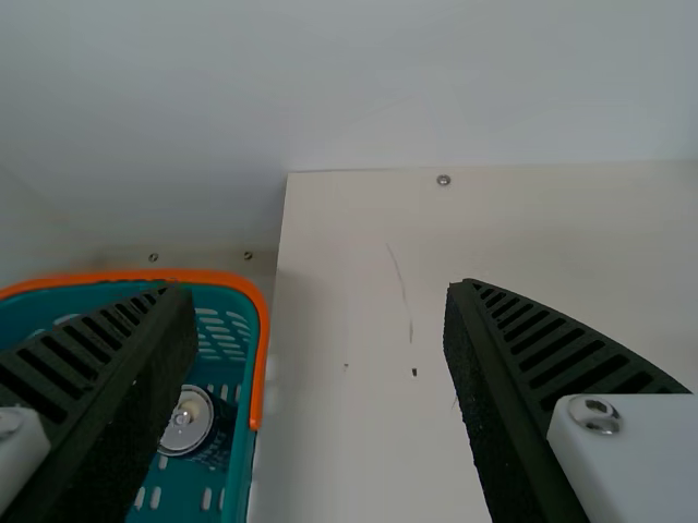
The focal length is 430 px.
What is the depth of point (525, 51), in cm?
34.6
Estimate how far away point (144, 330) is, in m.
0.095
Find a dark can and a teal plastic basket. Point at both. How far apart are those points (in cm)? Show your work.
Dark can: at (200, 430), depth ≈ 33.1 cm
Teal plastic basket: at (180, 490), depth ≈ 44.7 cm
Difference across the image ≈ 12.9 cm
Depth difference = 44.7 - 33.1 = 11.6 cm
Total distance = √(difference across the image² + depth difference²) = √(12.9² + 11.6²) = 17.3 cm
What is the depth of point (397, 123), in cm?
41.1
